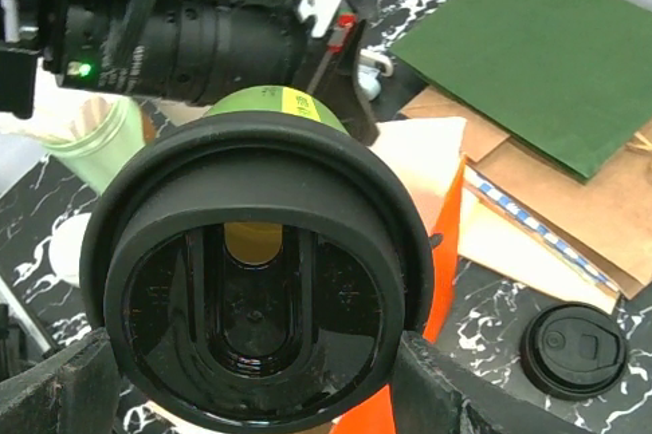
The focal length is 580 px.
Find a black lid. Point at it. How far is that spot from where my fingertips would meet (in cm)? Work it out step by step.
Where the fingertips would meet: pixel (253, 341), depth ≈ 14.9 cm
Black lid: pixel (573, 343), depth ≈ 51.7 cm
Forward = object depth − fingertip depth = 51.7 − 14.9 = 36.8 cm
Right of the fingertips ≈ 26.6 cm
Down from the fingertips ≈ 4.6 cm
Straight-line distance = √(forward² + right² + down²) = √(36.8² + 26.6² + 4.6²) = 45.6 cm
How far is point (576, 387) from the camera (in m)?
0.513
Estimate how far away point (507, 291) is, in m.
0.584
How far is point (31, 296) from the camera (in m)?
0.720
